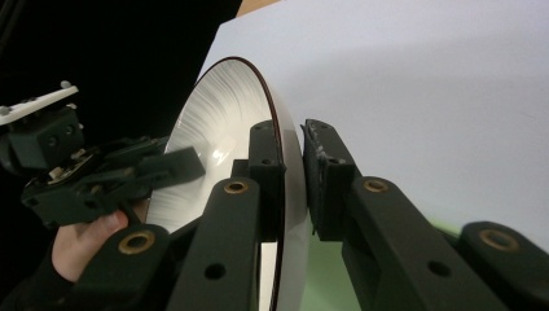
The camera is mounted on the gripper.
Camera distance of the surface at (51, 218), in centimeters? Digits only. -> 19.1
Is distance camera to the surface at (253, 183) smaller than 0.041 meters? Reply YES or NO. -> NO
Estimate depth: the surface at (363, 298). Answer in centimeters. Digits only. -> 7.1
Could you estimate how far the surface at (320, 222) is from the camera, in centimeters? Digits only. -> 8.5
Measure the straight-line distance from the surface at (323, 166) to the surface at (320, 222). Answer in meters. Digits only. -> 0.017
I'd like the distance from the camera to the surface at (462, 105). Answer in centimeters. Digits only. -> 17.7
